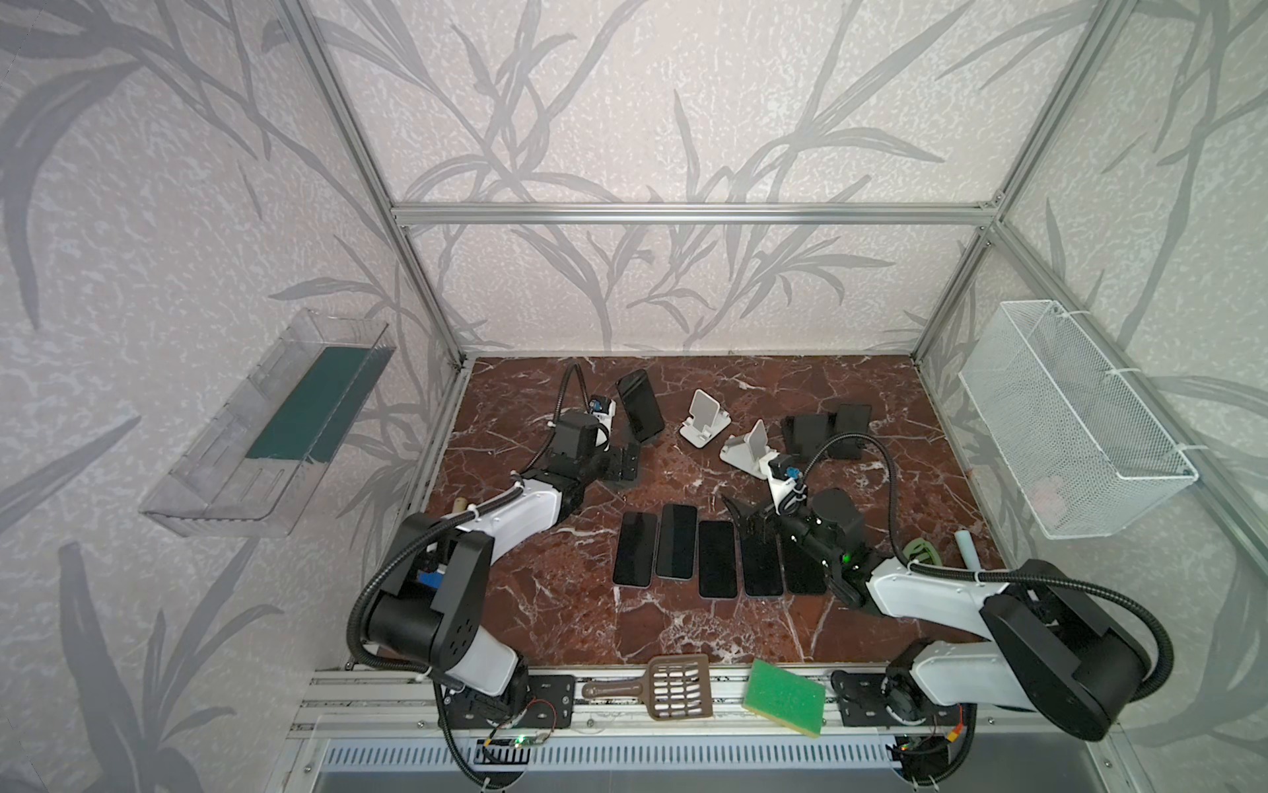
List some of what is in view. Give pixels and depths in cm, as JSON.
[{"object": "black phone", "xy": [635, 529], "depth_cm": 94.5}, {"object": "black phone on white stand", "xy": [678, 519], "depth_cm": 96.4}, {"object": "black phone stand", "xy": [804, 435], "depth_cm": 100.5}, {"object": "black phone right white stand", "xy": [802, 565], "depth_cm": 74.0}, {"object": "green plastic hook toy", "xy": [918, 551], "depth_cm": 91.2}, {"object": "white phone stand back", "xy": [706, 419], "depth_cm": 103.6}]
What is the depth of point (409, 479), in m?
1.079
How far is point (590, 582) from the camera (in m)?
0.882
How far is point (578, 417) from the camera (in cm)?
76.2
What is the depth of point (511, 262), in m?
1.083
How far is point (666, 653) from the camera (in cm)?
80.7
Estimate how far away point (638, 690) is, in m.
0.754
